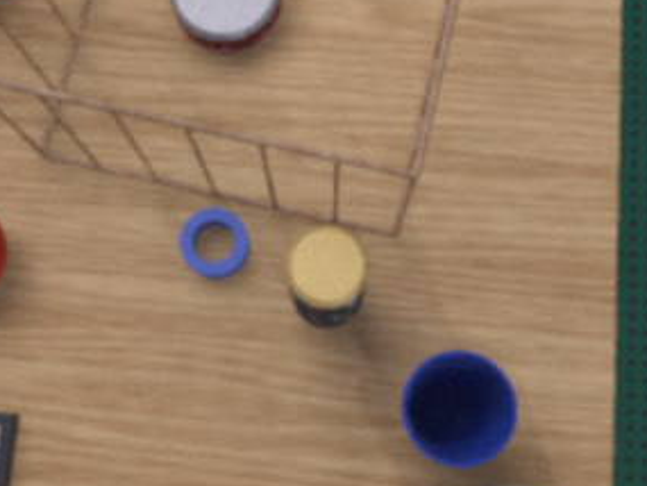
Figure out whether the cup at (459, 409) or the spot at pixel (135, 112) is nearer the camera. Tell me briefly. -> Going with the spot at pixel (135, 112).
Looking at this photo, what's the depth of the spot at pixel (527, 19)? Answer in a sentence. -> That's 32 inches.
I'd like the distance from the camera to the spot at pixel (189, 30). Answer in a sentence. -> It's roughly 31 inches from the lens.
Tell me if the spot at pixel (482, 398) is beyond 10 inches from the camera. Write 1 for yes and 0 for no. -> 1
